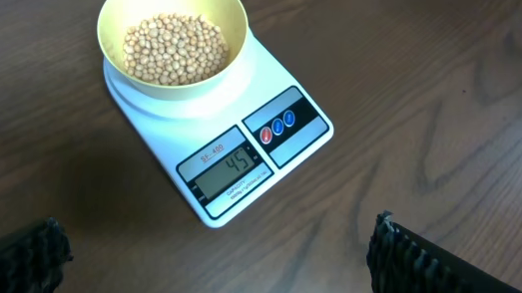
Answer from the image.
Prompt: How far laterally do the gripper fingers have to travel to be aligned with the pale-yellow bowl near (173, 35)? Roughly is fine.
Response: 4 cm to the left.

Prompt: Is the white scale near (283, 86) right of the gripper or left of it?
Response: Right.

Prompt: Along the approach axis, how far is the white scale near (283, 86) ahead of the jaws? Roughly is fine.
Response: 23 cm.

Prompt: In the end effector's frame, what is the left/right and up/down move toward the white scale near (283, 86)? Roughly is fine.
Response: 6 cm to the right, then 3 cm down.

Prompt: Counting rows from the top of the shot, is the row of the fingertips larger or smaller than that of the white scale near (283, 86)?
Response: Larger.

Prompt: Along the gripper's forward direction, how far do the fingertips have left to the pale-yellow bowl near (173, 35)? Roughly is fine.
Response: 23 cm.

